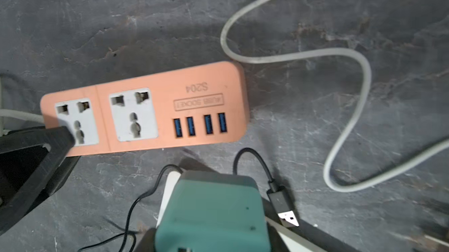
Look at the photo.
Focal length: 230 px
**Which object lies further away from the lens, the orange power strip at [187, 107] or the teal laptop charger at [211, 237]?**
The orange power strip.

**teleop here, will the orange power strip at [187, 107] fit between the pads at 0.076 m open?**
Yes.

